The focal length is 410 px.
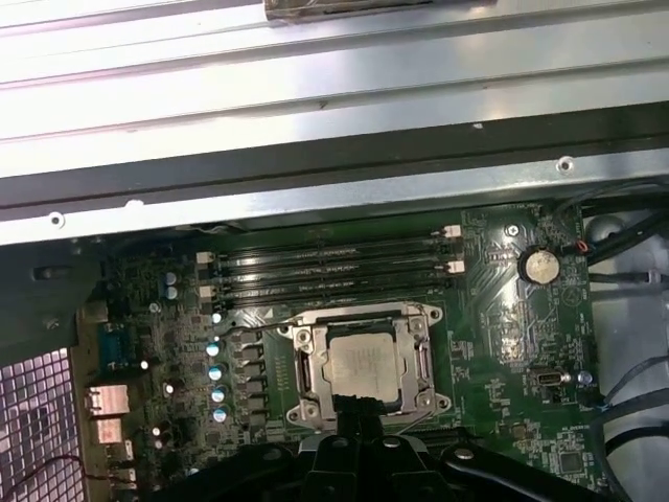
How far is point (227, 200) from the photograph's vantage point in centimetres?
11.3

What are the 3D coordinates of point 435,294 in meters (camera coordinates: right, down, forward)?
(0.063, 0.024, 0.259)

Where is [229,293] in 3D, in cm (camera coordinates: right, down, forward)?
(-6.6, 2.4, 26.2)

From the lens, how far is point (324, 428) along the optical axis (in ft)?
0.85

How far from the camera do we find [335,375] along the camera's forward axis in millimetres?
255

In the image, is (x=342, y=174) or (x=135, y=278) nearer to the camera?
(x=342, y=174)

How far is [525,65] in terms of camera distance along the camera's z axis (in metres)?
0.28

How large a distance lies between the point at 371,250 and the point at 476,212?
0.228 feet

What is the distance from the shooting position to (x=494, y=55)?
279 mm

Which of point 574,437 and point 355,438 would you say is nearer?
point 355,438

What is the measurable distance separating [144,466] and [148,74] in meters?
0.27

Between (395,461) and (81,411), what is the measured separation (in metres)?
0.21

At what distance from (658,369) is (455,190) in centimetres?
25.3

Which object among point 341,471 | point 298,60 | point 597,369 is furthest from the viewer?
point 298,60

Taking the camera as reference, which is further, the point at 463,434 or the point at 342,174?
the point at 463,434

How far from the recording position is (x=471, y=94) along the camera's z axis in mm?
281

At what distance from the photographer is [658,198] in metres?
0.26

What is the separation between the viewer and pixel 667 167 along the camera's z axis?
0.11 metres

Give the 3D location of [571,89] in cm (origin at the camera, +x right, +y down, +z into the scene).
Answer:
(16.0, -11.3, 27.6)

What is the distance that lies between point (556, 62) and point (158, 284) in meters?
0.30

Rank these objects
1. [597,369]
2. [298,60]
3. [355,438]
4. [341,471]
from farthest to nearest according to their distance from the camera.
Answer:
1. [298,60]
2. [597,369]
3. [355,438]
4. [341,471]

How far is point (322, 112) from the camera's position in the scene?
0.942 ft

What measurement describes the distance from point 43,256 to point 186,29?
19.4 cm
